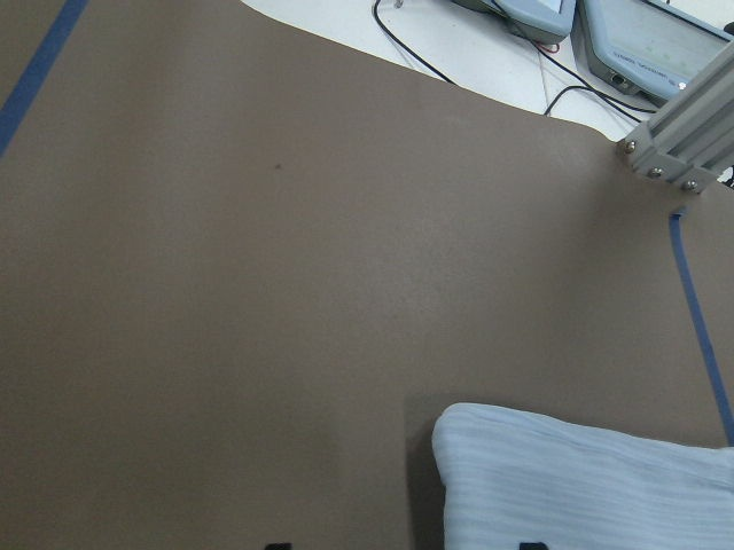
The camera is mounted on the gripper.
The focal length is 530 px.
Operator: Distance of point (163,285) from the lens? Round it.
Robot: Approximately 0.23 metres.
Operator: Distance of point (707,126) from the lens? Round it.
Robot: Approximately 0.35 metres.
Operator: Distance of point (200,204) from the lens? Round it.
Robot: Approximately 0.25 metres.
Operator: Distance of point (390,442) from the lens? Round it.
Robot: Approximately 0.23 metres.
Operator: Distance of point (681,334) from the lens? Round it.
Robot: Approximately 0.33 metres.
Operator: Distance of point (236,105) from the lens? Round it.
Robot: Approximately 0.29 metres.
